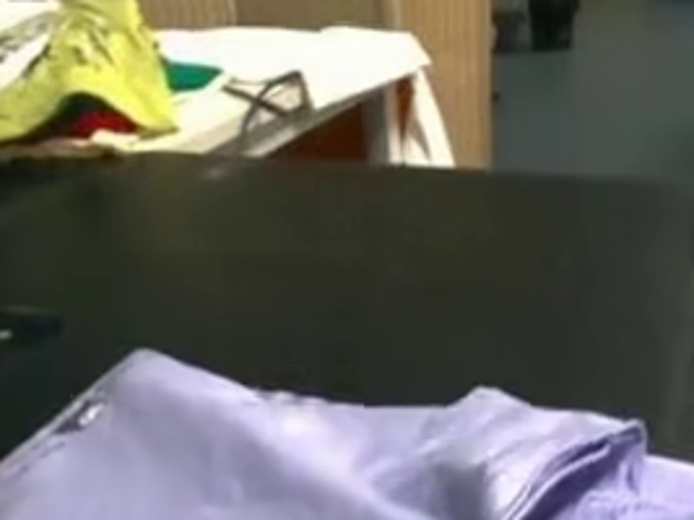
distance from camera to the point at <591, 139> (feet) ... 11.0
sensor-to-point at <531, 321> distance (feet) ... 1.5
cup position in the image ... Not in the image.
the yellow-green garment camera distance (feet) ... 2.8
